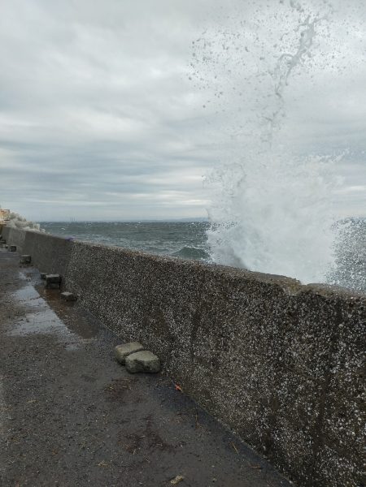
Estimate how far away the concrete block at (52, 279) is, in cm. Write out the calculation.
Endpoints: (45, 279), (61, 279)
True size ≈ 32.1 cm
Apparent size = 61 − 45 = 16 px
Focal length ≈ 340 px
Distance = focal length × true size ÷ apparent size = 340 × 32.1 ÷ 16 = 682.1 cm
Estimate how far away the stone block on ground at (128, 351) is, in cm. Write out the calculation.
Endpoints: (116, 360), (139, 343)
True size ≈ 29.0 cm
Apparent size = √((139 − 116)² + (360 − 343)²) = 29 px
Distance = focal length × true size ÷ apparent size = 340 × 29.0 ÷ 29 = 340.0 cm
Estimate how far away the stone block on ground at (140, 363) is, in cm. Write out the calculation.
Endpoints: (124, 362), (160, 362)
True size ≈ 33.8 cm
Apparent size = 160 − 124 = 36 px
Distance = focal length × true size ÷ apparent size = 340 × 33.8 ÷ 36 = 319.2 cm
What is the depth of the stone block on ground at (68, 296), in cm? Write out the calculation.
Endpoints: (60, 294), (76, 299)
True size ≈ 28.3 cm
Apparent size = √((76 − 60)² + (299 − 294)²) = 17 px
Distance = focal length × true size ÷ apparent size = 340 × 28.3 ÷ 17 = 566.0 cm
